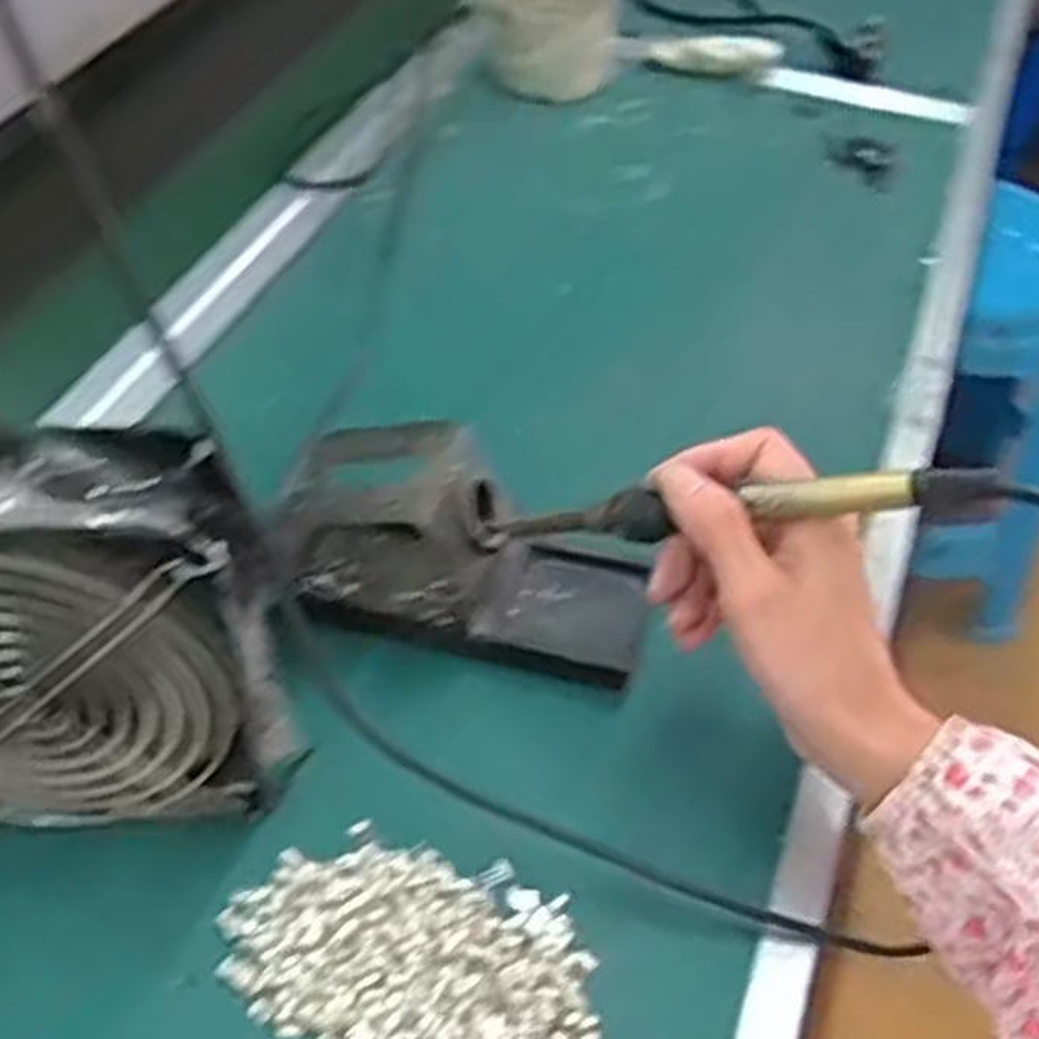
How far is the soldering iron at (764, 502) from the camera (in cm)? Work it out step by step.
Opposite edges: (487, 526), (994, 496)
Physical span across the view ~ 18.6 cm
Span in the image = sqrt((994 - 487)**2 + (526 - 496)**2) = 508 px
Focal length ~ 1210 px
Depth = focal length * physical span / span in the image = 1210 * 18.6 / 508 = 44.3 cm
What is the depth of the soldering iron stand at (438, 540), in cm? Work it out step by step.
Opposite edges: (274, 511), (648, 600)
Physical span across the view ~ 16.7 cm
Span in the image = sqrt((648 - 274)**2 + (600 - 511)**2) = 384 px
Depth = focal length * physical span / span in the image = 1210 * 16.7 / 384 = 52.6 cm
